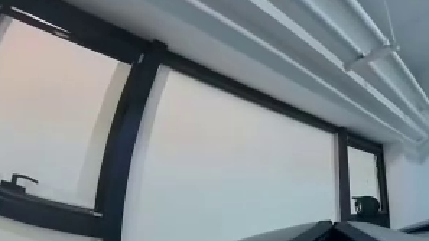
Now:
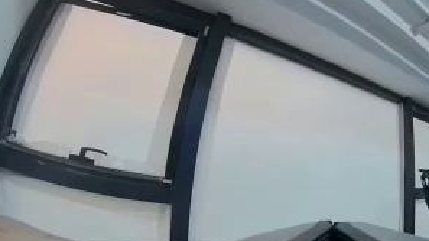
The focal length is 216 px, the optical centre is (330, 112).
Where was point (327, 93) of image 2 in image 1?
[261, 123]
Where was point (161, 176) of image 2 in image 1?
[91, 209]
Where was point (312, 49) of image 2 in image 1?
[247, 81]
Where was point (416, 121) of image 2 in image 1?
[351, 150]
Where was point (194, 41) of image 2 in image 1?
[128, 68]
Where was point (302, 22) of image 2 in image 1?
[237, 55]
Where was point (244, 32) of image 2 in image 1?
[179, 61]
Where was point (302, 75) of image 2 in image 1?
[236, 106]
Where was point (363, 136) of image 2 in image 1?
[297, 166]
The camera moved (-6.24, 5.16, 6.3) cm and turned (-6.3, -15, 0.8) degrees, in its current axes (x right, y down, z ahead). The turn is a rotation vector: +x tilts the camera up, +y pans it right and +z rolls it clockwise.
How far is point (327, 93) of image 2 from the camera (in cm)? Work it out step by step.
In image 1: (261, 123)
Lens distortion: small
Without the rotation = (261, 123) rotated by (6.3, 15, -0.8) degrees = (320, 100)
Parallax in x = 320 - 327 = -7 px, too small to triangulate
Estimated depth: about 150.8 cm
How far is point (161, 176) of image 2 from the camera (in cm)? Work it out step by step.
In image 1: (91, 209)
Lens distortion: too large to triangulate
Estimated depth: about 79.0 cm
